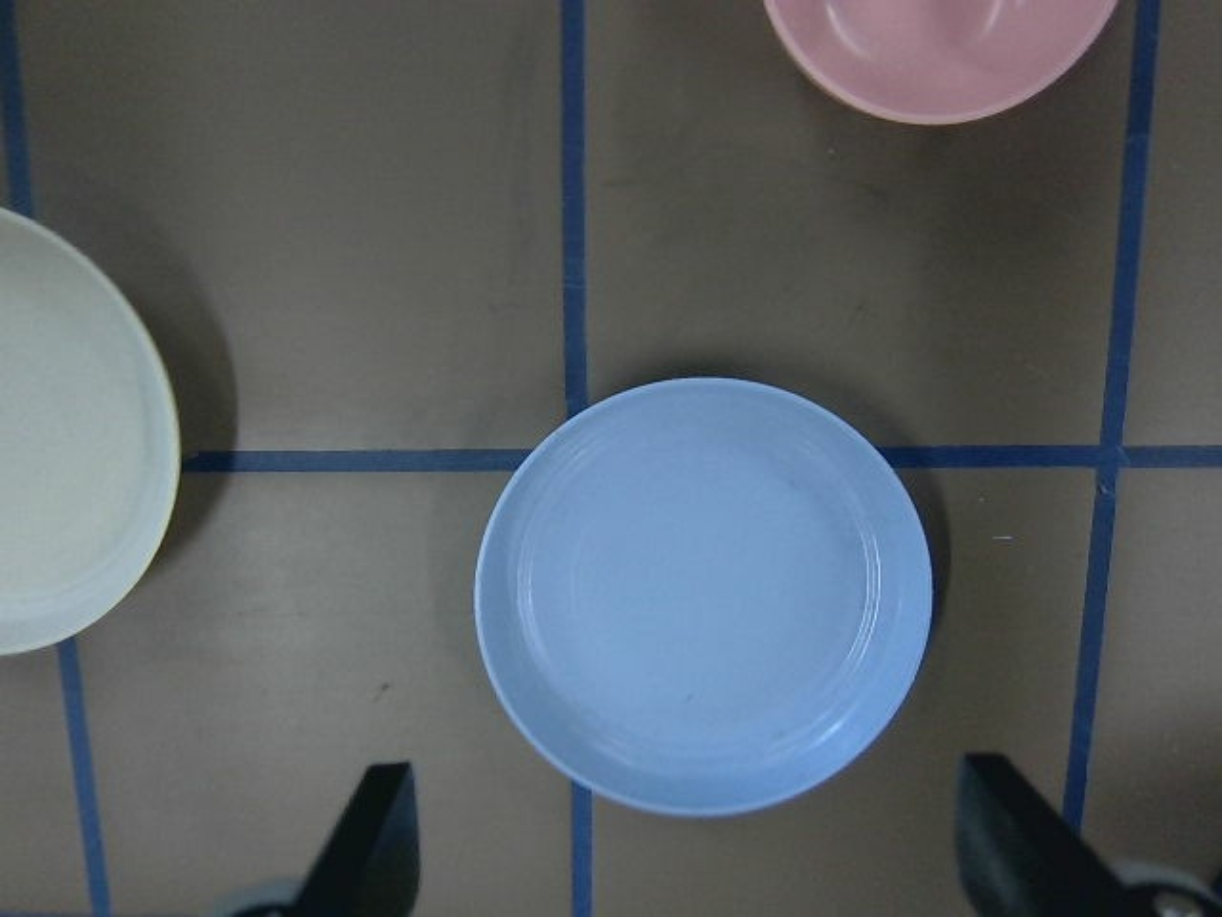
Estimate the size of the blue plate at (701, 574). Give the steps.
Real size ≈ 19.9 cm
Edges: (476, 597), (930, 597)
Size in pixels = 930 − 476 = 454 px
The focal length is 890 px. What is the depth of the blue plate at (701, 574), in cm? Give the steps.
Distance from the camera = focal length × real size ÷ size in pixels = 890 × 19.9 ÷ 454 = 39.0 cm
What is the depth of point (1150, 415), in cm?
39.2
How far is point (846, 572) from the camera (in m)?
0.405
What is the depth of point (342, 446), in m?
0.404
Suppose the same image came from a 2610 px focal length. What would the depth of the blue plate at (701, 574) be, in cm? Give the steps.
Distance from the camera = focal length × real size ÷ size in pixels = 2610 × 19.9 ÷ 454 = 114.4 cm
